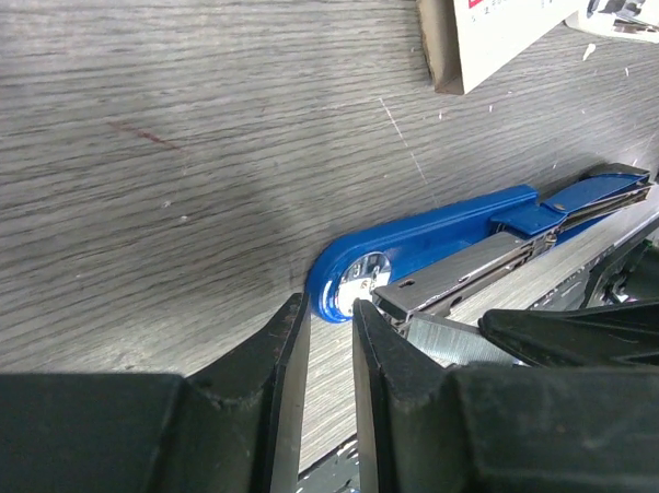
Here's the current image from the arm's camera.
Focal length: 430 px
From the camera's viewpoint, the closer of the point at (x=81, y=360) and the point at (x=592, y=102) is the point at (x=81, y=360).
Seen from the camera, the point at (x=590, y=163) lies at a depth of 29.0 centimeters.
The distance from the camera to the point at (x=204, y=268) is 12.6 centimeters.
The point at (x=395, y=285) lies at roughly 15.7 centimeters from the camera.
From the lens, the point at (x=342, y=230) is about 15.8 centimeters away.
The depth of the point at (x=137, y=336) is 12.2 centimeters.
